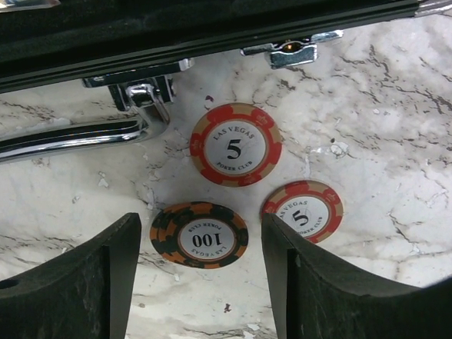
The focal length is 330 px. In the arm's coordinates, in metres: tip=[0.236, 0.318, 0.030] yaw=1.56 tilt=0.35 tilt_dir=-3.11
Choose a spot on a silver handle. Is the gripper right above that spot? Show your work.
Silver handle: pixel (120, 131)
Where the gripper would land: (203, 203)
Gap right in the picture ≈ -0.032 m
Gap up in the picture ≈ 0.040 m
Picture right, in the arm's axes = (cos(yaw), sin(yaw)) = (cos(1.56), sin(1.56)) = (0.011, 1.000)
Picture up, in the arm's axes = (-sin(yaw), cos(yaw)) = (-1.000, 0.011)
Move = gap right * picture right + gap up * picture up = -0.032 * (0.011, 1.000) + 0.040 * (-1.000, 0.011) = (-0.040, -0.032) m
Target = tip + move = (0.236, 0.318) + (-0.040, -0.032) = (0.196, 0.286) m
Length of the move = sqrt((-0.040)^2 + (-0.032)^2) = 0.051 m
Lined up (within 0.02 m)? 0.051 >= 0.02, so no
